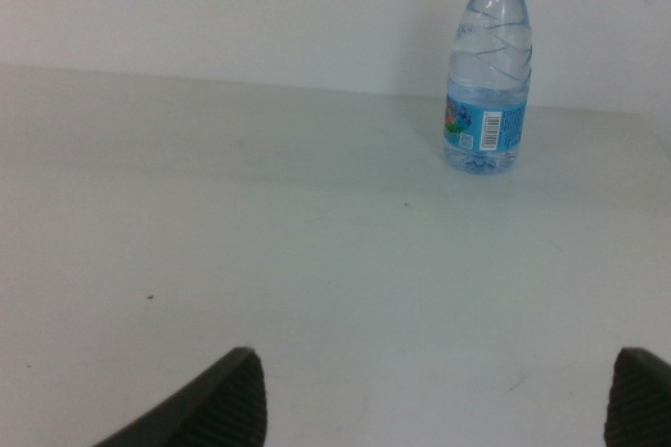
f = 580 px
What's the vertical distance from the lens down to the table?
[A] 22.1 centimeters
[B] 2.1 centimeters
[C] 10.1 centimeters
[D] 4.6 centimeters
A
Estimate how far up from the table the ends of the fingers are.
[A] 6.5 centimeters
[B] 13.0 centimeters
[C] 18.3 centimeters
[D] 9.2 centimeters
B
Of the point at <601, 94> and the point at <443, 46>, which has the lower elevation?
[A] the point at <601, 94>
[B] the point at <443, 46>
A
